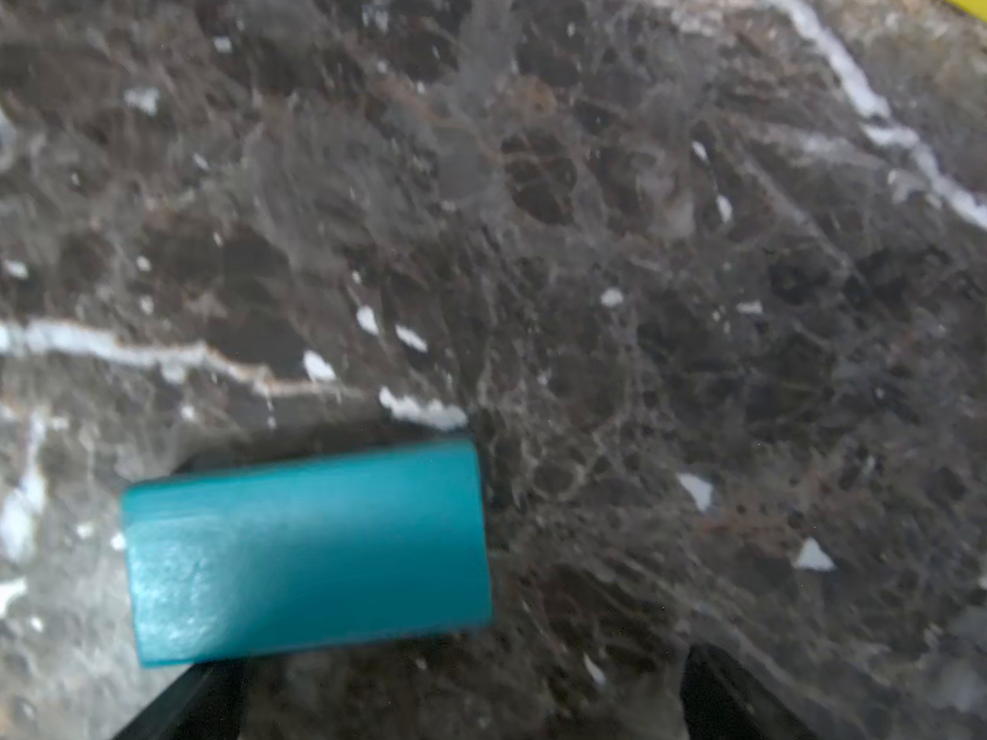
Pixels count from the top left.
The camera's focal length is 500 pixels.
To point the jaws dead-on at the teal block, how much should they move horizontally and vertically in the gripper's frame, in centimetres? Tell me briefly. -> Slide 2.3 cm to the left and 2.7 cm up.
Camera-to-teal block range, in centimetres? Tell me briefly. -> Looks like 8.4 cm.
